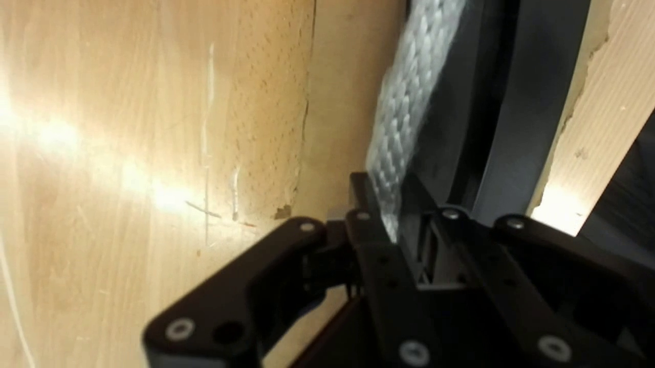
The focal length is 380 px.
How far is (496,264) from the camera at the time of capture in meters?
0.09

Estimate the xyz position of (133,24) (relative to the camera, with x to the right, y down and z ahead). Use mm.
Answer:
(-108, -89, 208)

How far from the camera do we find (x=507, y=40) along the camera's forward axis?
144mm

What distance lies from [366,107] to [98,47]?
0.16 metres

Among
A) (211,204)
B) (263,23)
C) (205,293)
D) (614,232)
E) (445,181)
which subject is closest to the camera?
(205,293)

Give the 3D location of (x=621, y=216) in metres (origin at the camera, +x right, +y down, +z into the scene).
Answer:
(0.917, 0.096, 1.179)

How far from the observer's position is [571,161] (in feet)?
0.80

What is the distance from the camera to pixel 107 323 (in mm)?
300

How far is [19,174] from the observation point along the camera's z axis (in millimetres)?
246

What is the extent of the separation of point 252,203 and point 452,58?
160mm

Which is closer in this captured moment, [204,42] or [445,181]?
[445,181]

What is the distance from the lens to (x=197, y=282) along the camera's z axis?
0.926 ft

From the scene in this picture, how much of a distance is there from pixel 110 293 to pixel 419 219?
10.13 inches

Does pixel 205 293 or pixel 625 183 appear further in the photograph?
pixel 625 183

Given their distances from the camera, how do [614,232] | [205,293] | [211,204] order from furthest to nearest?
[614,232] > [211,204] > [205,293]

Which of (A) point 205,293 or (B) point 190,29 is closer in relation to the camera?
(A) point 205,293

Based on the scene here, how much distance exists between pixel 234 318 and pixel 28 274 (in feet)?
0.93

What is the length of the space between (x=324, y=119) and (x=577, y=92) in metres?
0.11

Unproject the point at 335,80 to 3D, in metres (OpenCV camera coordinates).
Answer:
(0.003, -0.047, 0.167)

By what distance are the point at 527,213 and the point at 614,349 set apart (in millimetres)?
110

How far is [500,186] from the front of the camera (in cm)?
16.7

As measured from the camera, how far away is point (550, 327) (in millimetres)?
71

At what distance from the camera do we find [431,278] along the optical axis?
0.433 feet
